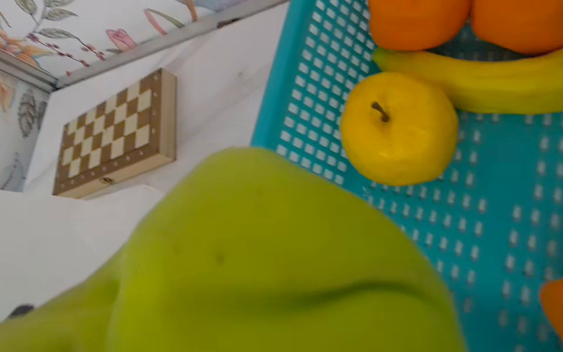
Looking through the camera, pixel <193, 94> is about 50.2 centimeters away.
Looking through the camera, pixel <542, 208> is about 30.4 centimeters away.
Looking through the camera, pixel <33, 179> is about 67.3 centimeters away.
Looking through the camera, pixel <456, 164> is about 33.3 centimeters away.
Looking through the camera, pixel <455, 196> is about 32.9 centimeters away.
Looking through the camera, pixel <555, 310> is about 24.2 centimeters away.
